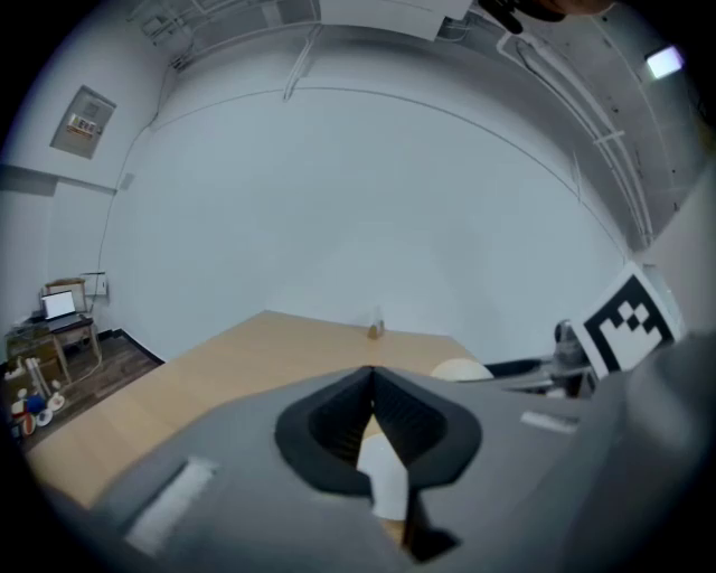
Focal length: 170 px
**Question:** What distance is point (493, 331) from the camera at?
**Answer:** Approx. 817 mm.

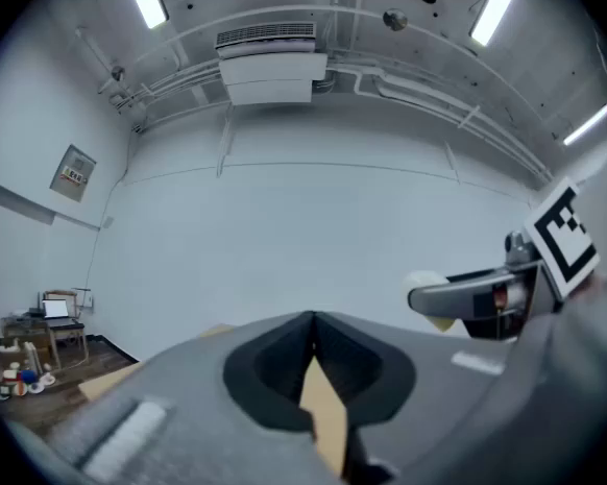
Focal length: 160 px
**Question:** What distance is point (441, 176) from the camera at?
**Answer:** Approx. 1257 mm.

